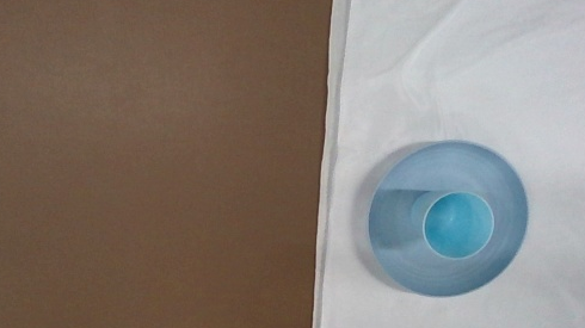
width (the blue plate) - 19.6 centimetres.
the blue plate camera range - 57.3 centimetres.
